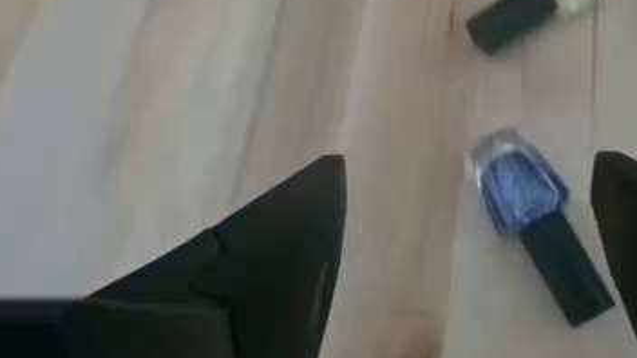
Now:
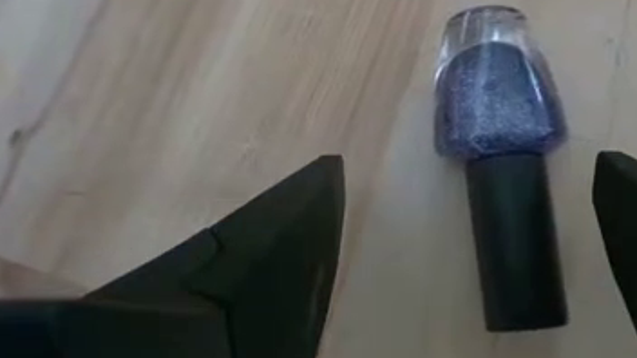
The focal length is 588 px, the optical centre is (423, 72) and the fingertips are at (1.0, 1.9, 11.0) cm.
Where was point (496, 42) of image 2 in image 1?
[514, 152]
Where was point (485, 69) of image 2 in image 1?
[508, 172]
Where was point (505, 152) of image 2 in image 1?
[541, 218]
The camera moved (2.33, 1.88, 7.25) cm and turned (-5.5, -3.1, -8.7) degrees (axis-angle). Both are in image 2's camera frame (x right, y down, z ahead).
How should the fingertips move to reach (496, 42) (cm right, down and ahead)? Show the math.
In image 1: (514, 152)
Lens distortion: small
With the camera's turn undone = (514, 152) rotated by (5.5, 3.1, 8.7) degrees = (537, 111)
Disparity in y = 111 - 42 = 69 px
Pixels from centre = 111 - 72 = 39 px
Depth = (focal length * move down - pixels from centre * move ahead) / disparity = (588 * 1.88 - 39 * 7.25) / 69 = (1105.44 - 282.75) / 69 = 822.69 / 69 = 11.9 cm
Right of the camera = (x - centre x) * depth / focal length = (496 - 423) * 11.9 / 588 = 1.5 cm
Down from the camera = (y - centre y) * depth / focal length = (42 - 72) * 11.9 / 588 = -0.6 cm
From the fingertips = (right, down, depth) - fingertips = (1.5, -0.6, 11.9) - (1.0, 1.9, 11.0) = (0.5, -2.5, 0.9) cm
Between the fingers? no
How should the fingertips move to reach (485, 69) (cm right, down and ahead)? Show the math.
In image 1: (508, 172)
Lens distortion: small
With the camera's turn undone = (508, 172) rotated by (5.5, 3.1, 8.7) degrees = (528, 129)
Disparity in y = 129 - 69 = 60 px
Pixels from centre = 129 - 72 = 57 px
Depth = (focal length * move down - pixels from centre * move ahead) / disparity = (588 * 1.88 - 57 * 7.25) / 60 = (1105.44 - 413.25) / 60 = 692.19 / 60 = 11.5 cm
Right of the camera = (x - centre x) * depth / focal length = (485 - 423) * 11.5 / 588 = 1.2 cm
Down from the camera = (y - centre y) * depth / focal length = (69 - 72) * 11.5 / 588 = -0.1 cm
From the fingertips = (right, down, depth) - fingertips = (1.2, -0.1, 11.5) - (1.0, 1.9, 11.0) = (0.2, -2.0, 0.5) cm
Between the fingers? maybe
